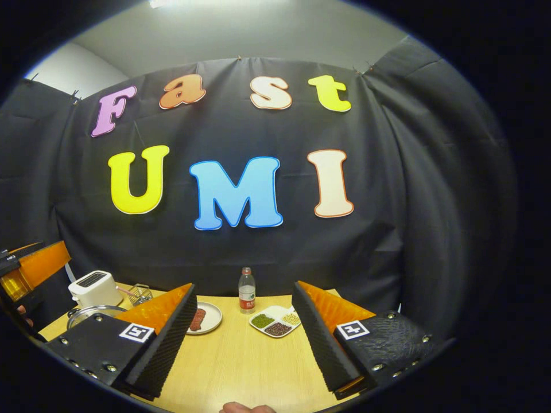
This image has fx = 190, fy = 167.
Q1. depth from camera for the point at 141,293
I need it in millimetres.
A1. 514

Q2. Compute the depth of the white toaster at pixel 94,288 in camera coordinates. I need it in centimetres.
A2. 33.6

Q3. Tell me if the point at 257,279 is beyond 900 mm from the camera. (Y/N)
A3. N.

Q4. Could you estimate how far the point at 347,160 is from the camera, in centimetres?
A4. 73.5

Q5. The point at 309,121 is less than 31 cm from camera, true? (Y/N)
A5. N.

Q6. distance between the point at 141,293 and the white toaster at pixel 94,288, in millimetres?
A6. 211

